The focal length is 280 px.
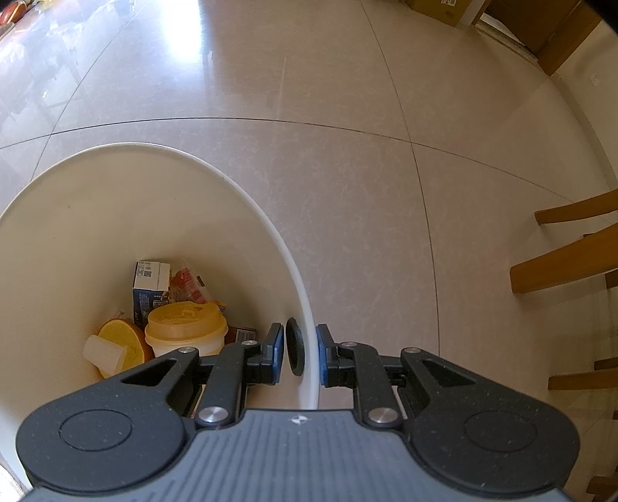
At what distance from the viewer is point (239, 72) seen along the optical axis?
0.454 metres

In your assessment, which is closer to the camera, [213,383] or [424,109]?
[213,383]

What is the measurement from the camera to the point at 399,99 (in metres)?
0.524

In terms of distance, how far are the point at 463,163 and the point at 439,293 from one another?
30.0 cm

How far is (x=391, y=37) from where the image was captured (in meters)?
0.604

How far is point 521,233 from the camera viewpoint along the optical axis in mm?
514

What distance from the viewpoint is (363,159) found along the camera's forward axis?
459mm

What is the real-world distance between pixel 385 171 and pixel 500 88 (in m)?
0.740

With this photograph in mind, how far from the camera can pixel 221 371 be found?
7.9 centimetres

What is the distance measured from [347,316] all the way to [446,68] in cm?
77.6

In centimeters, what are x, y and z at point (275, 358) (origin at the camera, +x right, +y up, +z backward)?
(-0.9, -3.3, -10.2)

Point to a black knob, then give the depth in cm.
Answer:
[295,347], 12.8 cm

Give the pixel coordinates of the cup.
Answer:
(185, 328)

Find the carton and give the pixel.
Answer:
(151, 281)

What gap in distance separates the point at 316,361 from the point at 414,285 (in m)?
0.354

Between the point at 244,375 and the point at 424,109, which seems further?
the point at 424,109

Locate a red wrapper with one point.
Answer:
(189, 285)

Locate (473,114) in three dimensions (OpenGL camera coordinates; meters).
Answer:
(0.450, 0.394, -0.581)

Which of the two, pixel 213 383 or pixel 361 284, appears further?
pixel 361 284

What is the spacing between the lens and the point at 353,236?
0.420 metres

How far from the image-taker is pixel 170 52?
0.442 m
